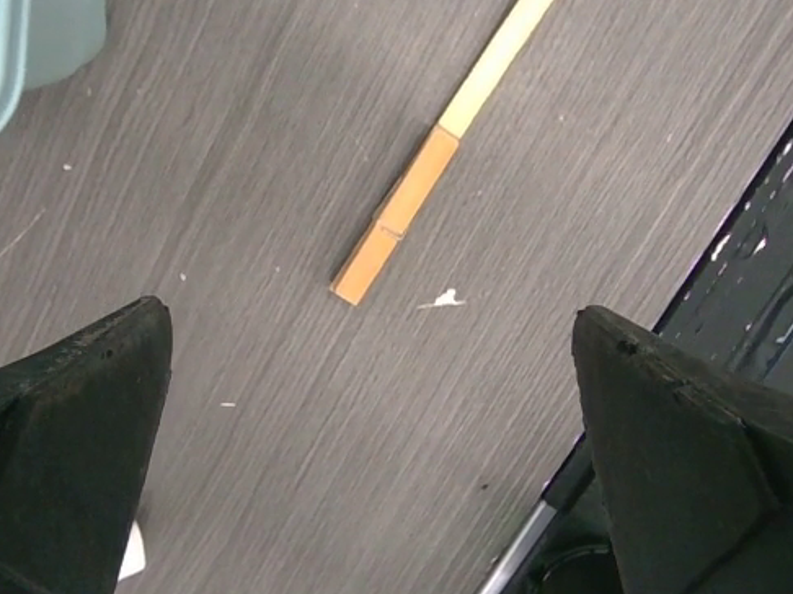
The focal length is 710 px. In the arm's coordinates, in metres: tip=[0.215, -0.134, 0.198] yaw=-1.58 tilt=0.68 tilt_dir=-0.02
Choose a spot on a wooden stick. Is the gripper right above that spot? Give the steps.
Wooden stick: at (423, 175)
Going straight down, the gripper lands at: (371, 191)
Error right in the image ≈ 0.023 m
Error up in the image ≈ 0.009 m
Image right, in the arm's axes = (cos(yaw), sin(yaw)) = (cos(-1.58), sin(-1.58)) = (-0.009, -1.000)
Image up, in the arm's axes = (-sin(yaw), cos(yaw)) = (1.000, -0.009)
Move = error right · image right + error up · image up = 0.023 · (-0.009, -1.000) + 0.009 · (1.000, -0.009) = (0.009, -0.023) m
New position = tip + move = (0.215, -0.134) + (0.009, -0.023) = (0.224, -0.157) m
Length of the move = √(0.009² + (-0.023)²) = 0.025 m
Lined up (within 0.02 m)? 0.025 ≥ 0.02, so no
